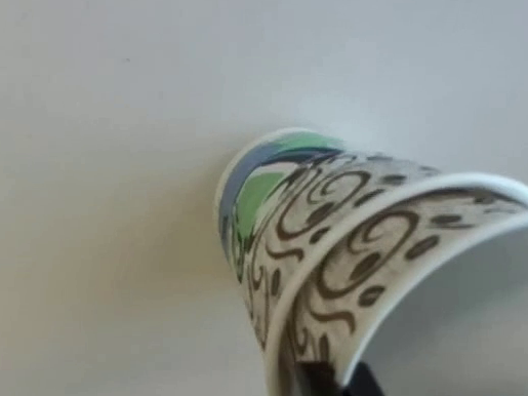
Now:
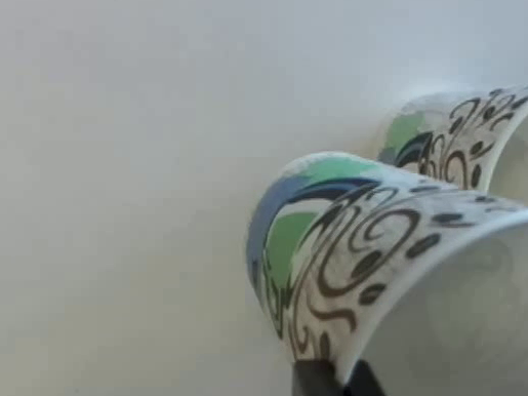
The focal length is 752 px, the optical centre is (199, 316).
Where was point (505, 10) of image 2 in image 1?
[404, 98]
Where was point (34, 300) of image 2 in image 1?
out of view
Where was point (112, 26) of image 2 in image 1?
out of view
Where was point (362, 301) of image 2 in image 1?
moved
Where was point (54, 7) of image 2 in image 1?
out of view
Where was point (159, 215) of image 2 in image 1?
out of view
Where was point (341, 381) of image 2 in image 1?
on the gripper
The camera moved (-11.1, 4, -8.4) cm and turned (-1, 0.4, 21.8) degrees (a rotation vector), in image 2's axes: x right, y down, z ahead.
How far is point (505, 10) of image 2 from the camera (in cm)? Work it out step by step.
Same point in image 1: (404, 98)
Lens distortion: small
Corrected for the turn = (404, 98) rotated by (1, -0.4, -21.8) degrees = (301, 24)
Shift in x = 301 - 505 = -204 px
Pixels from centre = 301 - 199 = 102 px
Depth = (focal length * move right - pixels from centre * move ahead) / shift = (752 * (-11.1) - 102 * (-8.4)) / (-204) = (-8347.2 - (-856.8)) / (-204) = -7490.4 / (-204) = 36.7 cm
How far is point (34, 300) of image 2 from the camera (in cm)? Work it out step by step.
Same point in image 1: out of view, so can't triangulate
Estimated depth ≈ 36.1 cm
